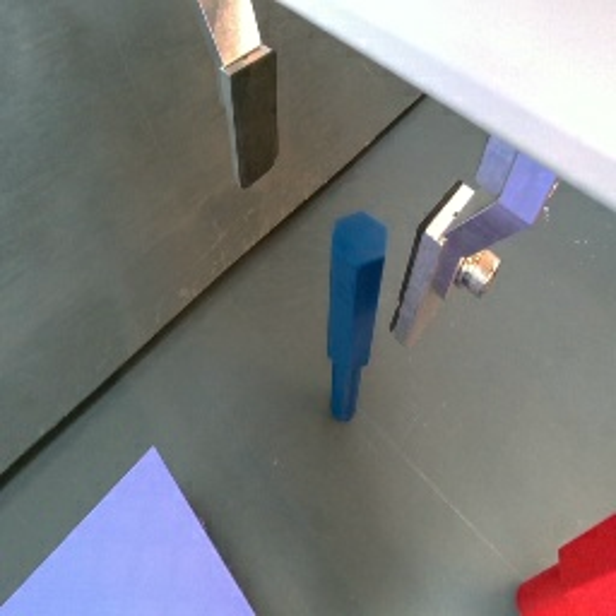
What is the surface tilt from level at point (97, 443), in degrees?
0°.
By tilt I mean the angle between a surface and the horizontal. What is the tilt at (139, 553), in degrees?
1°.
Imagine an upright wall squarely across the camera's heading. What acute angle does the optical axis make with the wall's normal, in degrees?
51°.
